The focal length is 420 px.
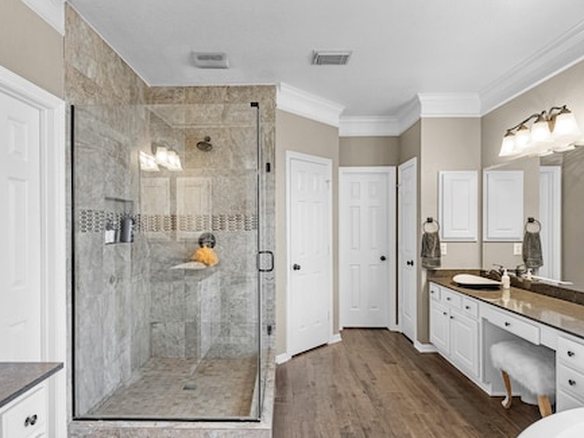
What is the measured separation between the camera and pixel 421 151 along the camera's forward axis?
447cm

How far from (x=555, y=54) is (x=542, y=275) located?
1.66 metres

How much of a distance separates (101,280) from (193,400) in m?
1.05

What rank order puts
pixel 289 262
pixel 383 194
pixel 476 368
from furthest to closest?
pixel 383 194, pixel 289 262, pixel 476 368

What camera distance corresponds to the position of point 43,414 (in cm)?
132

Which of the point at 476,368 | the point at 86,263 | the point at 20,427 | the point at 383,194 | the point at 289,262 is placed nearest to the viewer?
the point at 20,427

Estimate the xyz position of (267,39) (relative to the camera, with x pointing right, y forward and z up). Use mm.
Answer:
(-184, 3068, 1291)

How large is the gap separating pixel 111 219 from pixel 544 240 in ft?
10.7

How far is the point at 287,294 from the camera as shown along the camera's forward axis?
4.19m

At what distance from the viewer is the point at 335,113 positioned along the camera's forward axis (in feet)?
15.7

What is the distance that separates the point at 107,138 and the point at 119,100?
0.55 meters

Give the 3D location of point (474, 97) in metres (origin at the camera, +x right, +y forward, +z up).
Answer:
(1.83, 4.43, 1.22)

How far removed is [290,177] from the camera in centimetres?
425

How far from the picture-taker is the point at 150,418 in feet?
8.11

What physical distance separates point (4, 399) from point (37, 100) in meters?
1.65

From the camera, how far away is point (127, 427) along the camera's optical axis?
2.39 meters

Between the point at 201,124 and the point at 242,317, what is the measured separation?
165cm

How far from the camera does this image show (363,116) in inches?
205

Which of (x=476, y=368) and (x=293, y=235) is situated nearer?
(x=476, y=368)

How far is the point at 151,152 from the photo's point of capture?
3.29 meters

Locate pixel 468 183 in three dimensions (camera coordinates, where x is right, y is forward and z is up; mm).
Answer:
(1789, 4430, 351)

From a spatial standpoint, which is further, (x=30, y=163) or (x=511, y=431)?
(x=511, y=431)

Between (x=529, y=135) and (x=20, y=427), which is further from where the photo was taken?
(x=529, y=135)
